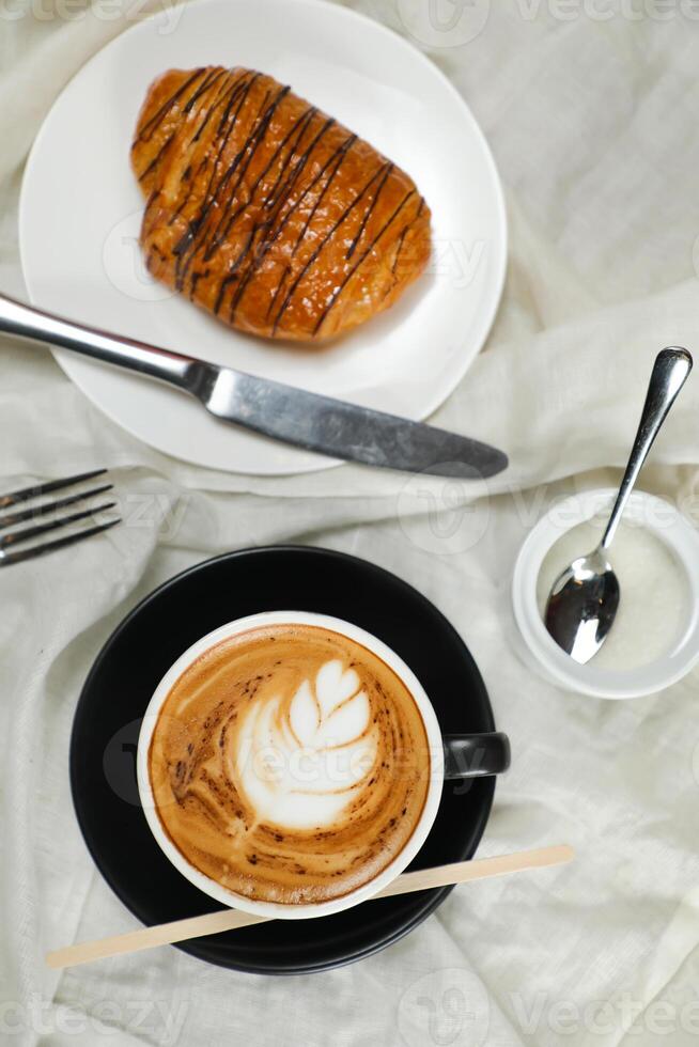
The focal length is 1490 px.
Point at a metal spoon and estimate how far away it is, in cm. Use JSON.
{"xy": [593, 571], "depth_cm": 53.8}
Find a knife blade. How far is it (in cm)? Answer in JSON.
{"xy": [347, 430], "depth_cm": 54.1}
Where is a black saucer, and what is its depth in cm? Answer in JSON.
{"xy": [141, 677], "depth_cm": 51.5}
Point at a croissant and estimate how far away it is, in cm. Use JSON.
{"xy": [270, 207], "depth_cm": 53.0}
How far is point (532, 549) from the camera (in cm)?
53.5
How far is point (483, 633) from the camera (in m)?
0.548
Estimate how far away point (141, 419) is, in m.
0.537
